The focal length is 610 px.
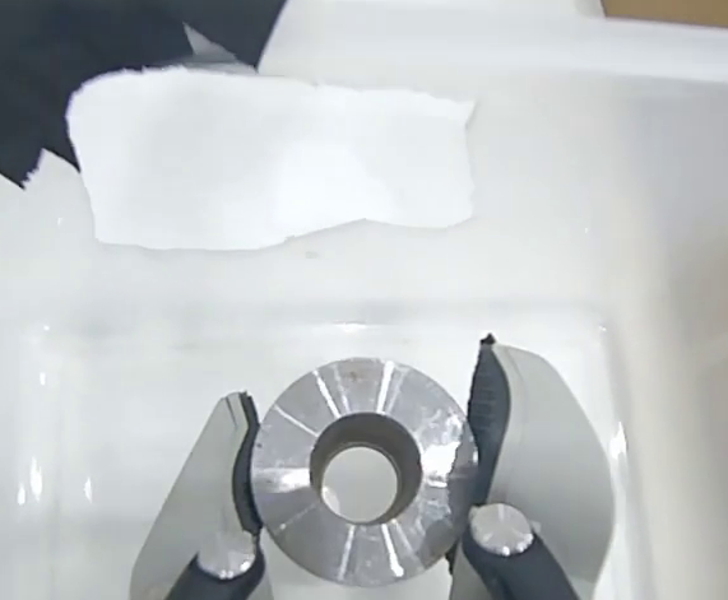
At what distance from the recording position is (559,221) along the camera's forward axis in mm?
144

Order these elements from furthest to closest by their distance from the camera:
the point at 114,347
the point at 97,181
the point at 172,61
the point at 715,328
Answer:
the point at 114,347 > the point at 715,328 > the point at 97,181 > the point at 172,61

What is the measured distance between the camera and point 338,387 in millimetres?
110

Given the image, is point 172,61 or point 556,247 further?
point 556,247

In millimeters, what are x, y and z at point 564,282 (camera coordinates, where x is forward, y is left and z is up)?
(177, -56, 5)

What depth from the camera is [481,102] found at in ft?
0.343

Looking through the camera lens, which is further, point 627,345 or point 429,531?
point 627,345

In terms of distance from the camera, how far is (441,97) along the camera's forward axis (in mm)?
103

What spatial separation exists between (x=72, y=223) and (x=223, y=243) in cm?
3.1

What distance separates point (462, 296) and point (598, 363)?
0.048 meters

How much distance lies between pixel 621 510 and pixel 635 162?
101 millimetres

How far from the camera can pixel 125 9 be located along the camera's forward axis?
8.7cm

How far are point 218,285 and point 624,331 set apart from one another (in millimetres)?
119

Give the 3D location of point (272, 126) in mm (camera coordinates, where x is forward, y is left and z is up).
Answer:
(107, 16, 28)

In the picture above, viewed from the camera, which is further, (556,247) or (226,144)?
(556,247)

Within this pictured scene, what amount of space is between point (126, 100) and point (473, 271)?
9.5cm

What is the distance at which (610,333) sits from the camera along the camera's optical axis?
0.184 metres

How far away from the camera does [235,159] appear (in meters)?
0.115

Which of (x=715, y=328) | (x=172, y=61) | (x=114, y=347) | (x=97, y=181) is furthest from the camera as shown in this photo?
(x=114, y=347)

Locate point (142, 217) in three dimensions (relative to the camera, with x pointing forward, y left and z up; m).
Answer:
(0.131, 0.046, 0.017)

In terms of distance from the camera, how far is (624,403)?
0.177 metres

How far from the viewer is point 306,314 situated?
0.176 metres

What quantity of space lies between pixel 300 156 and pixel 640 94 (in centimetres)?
5.9
